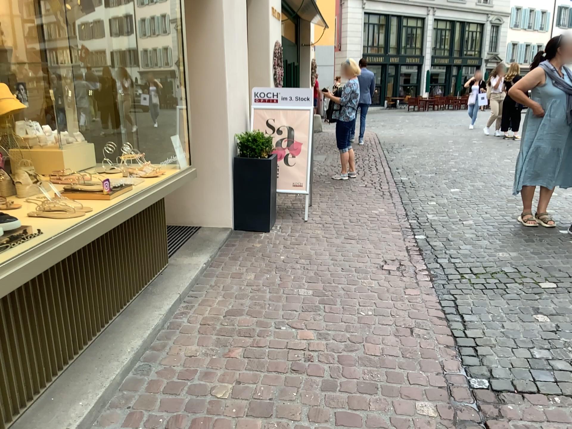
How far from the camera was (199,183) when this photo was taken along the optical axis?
4410 millimetres

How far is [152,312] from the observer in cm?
278

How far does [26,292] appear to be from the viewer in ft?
6.39

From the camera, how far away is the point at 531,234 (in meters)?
4.30

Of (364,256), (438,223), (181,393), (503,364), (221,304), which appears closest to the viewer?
(181,393)

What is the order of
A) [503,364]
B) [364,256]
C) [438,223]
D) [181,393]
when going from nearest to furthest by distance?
[181,393] → [503,364] → [364,256] → [438,223]

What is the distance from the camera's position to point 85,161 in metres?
3.06

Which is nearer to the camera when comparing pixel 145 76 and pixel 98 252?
pixel 98 252

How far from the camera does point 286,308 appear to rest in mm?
3020

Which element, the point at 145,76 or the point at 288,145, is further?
the point at 288,145

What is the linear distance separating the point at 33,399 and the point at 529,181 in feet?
13.9

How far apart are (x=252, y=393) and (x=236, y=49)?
324 cm

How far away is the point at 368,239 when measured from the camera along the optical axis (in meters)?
4.34

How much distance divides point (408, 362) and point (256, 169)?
2423 millimetres

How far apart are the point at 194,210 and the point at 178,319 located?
1.77m

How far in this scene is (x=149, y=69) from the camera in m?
4.23

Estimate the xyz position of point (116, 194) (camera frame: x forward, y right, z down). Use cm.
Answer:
(239, -83, -10)

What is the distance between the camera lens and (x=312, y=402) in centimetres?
214

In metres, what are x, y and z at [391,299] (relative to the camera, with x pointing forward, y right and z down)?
(3.15, 0.73, 0.56)

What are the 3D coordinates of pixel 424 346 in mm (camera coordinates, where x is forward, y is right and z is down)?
(2600, 787, 722)

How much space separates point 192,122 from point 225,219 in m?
0.93

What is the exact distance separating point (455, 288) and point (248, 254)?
1.63 metres

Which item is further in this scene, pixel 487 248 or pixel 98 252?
pixel 487 248
